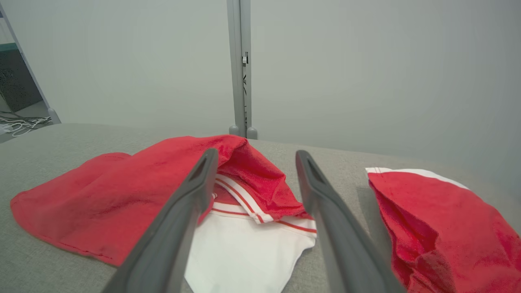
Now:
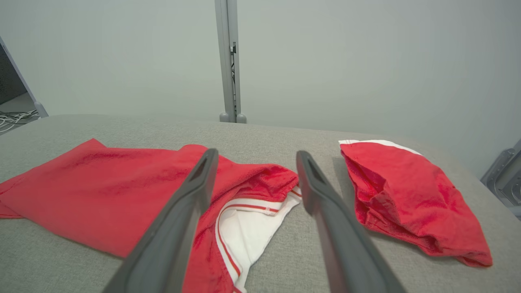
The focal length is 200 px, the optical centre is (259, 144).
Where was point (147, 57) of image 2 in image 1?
[157, 67]
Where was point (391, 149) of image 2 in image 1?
[434, 182]
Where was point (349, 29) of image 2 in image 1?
[372, 38]
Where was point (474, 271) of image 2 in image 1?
out of view
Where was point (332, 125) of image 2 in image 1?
[350, 142]
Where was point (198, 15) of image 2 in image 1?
[210, 24]
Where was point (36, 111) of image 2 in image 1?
[51, 118]
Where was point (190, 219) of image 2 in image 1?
on the gripper
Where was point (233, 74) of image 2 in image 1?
[244, 85]
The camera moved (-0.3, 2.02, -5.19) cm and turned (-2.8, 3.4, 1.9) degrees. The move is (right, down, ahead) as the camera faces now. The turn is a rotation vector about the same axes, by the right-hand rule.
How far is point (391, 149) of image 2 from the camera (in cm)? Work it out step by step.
Match in image 1: (434, 182)
Lens distortion: too large to triangulate
Depth by eye: about 30.3 cm
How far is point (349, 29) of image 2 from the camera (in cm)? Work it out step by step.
Match in image 1: (372, 38)
Lens distortion: small
With the camera's turn undone = (372, 38) rotated by (2.8, -3.4, -1.9) degrees = (356, 25)
Disparity in x = 356 - 349 = 7 px, too small to triangulate
Depth by eye: about 57.4 cm
